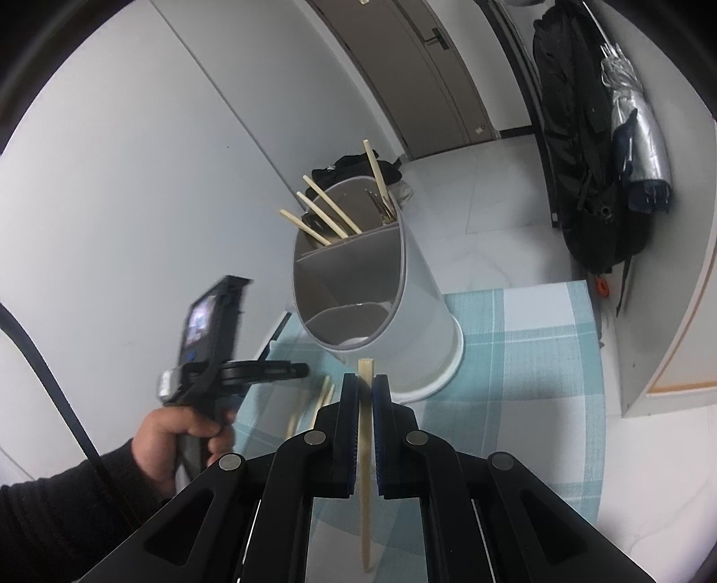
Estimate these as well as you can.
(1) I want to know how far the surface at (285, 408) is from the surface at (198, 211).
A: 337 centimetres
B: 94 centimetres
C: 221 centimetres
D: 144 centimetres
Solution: B
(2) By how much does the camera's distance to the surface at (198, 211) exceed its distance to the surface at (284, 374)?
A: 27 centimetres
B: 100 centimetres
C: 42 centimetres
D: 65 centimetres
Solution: D
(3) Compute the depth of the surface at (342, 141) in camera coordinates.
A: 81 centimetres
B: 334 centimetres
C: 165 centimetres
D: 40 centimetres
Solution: C
